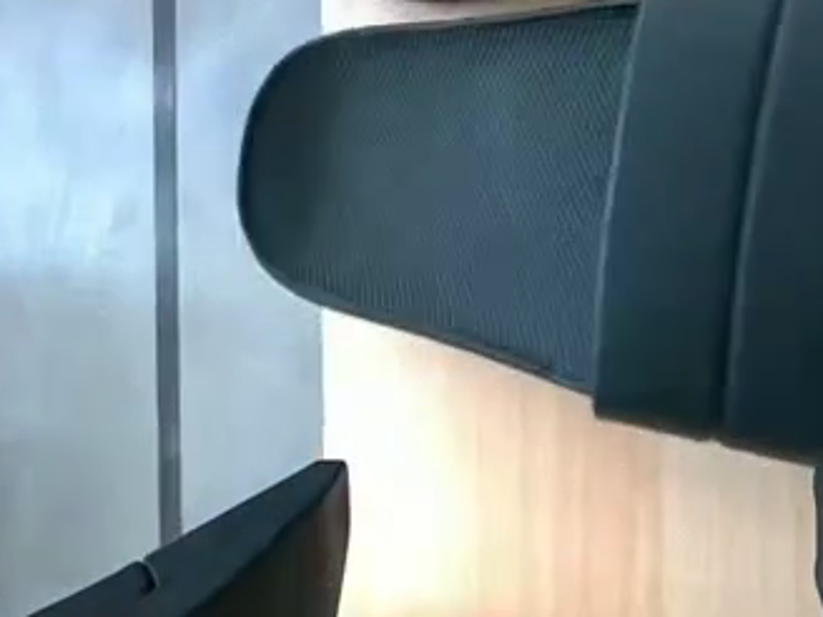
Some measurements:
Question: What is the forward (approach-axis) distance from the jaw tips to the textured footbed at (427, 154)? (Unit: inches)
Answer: 4.0

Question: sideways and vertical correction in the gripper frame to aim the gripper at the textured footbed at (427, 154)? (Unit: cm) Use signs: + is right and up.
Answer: [-3.2, 3.6]

